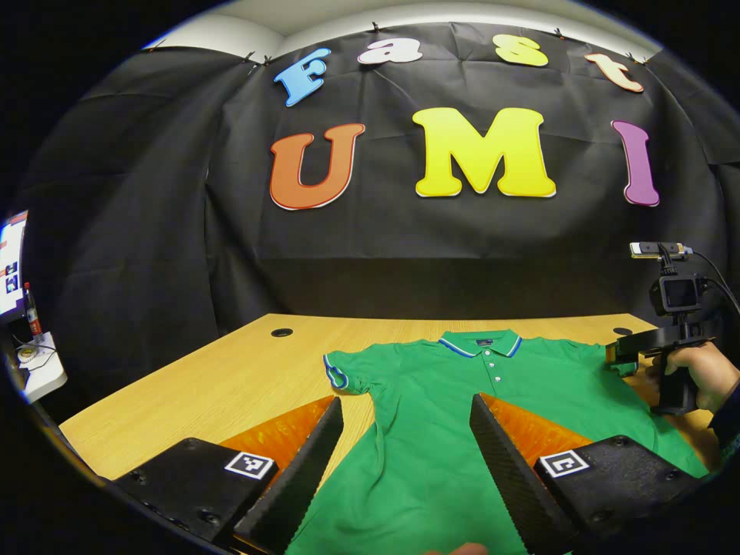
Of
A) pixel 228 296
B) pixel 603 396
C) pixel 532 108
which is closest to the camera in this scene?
pixel 603 396

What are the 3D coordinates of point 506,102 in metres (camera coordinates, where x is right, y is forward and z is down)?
(0.343, 0.437, -0.558)

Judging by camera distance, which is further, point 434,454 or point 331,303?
point 331,303

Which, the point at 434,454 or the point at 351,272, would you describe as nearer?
the point at 434,454

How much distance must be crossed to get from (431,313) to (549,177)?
0.50 meters

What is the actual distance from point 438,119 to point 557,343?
659 mm

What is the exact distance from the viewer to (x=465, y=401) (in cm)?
25.7

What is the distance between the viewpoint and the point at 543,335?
1.344 ft

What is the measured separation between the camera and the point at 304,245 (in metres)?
0.62

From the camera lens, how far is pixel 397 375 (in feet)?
1.10

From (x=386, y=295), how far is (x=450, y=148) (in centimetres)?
44.7

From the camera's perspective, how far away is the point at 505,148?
46.6cm

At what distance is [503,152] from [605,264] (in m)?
0.44

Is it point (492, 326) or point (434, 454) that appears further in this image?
point (492, 326)

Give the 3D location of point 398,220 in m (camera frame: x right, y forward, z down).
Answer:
(0.065, 0.563, -0.154)

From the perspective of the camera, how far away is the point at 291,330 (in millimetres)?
552

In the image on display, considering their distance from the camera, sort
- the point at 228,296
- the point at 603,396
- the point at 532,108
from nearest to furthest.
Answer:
the point at 603,396 < the point at 532,108 < the point at 228,296

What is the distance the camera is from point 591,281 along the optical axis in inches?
17.98

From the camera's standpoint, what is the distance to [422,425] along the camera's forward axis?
0.22 meters

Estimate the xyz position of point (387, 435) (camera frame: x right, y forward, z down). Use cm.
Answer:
(1.0, 21.3, 19.0)

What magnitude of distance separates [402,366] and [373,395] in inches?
3.57

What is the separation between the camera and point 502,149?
0.47 m

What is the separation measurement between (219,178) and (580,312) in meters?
1.18
